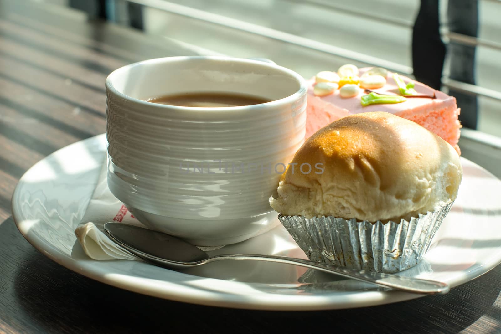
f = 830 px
Q1. In this picture, how far from the camera is the bread roll near x=369, y=171? A rough figure will do.
A1. Approximately 31 centimeters.

Q2. For the log: distance between the bread roll near x=369, y=171 and the pink cake slice near x=408, y=110? A rough figure will do.
A2. Around 10 centimeters.

Q3. If I'm looking through this camera, how far away is the silver foil cupcake liner near x=365, y=240? A rough figure will do.
A3. The silver foil cupcake liner near x=365, y=240 sits about 31 centimeters away.

Q4. Estimate the true distance between the white ceramic cup near x=202, y=145 and the metal spoon near x=197, y=257. A rough figure will do.
A4. Estimated: 4 centimeters.

